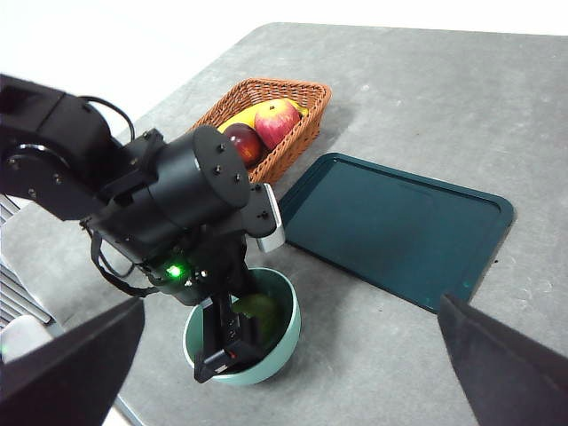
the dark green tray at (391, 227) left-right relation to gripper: right
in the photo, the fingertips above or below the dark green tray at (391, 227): below
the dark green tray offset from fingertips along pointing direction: 33.4 cm
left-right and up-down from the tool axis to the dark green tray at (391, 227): 12.0 cm to the right / 11.9 cm down
